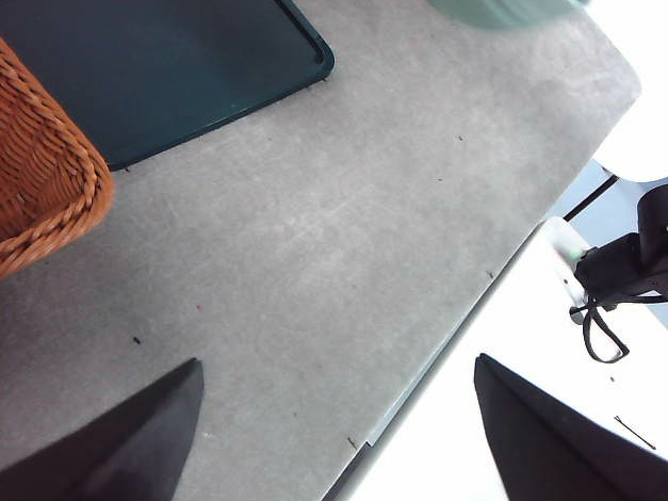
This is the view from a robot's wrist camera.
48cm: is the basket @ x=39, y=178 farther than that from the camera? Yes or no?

no

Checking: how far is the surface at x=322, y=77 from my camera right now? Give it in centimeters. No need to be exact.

From the viewpoint of this photo, the surface at x=322, y=77 is 47cm away.

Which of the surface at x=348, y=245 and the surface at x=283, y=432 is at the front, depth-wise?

Between the surface at x=348, y=245 and the surface at x=283, y=432, the lens is nearest to the surface at x=283, y=432.

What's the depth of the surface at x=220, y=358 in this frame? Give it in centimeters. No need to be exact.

The surface at x=220, y=358 appears at a camera distance of 32cm.

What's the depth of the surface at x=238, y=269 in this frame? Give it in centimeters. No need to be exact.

Relative to the camera, the surface at x=238, y=269 sits at a depth of 35cm.

